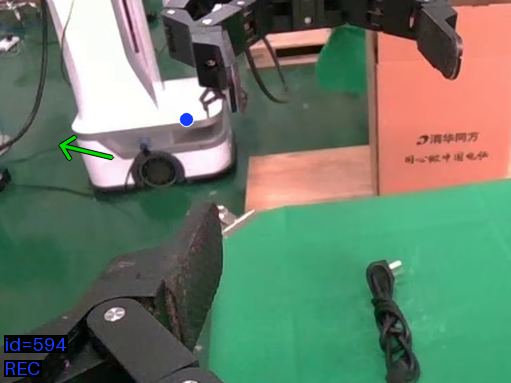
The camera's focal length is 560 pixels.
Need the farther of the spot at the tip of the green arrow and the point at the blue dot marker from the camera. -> The spot at the tip of the green arrow is deeper.
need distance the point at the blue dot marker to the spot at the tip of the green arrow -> That's roughly 0.89 m.
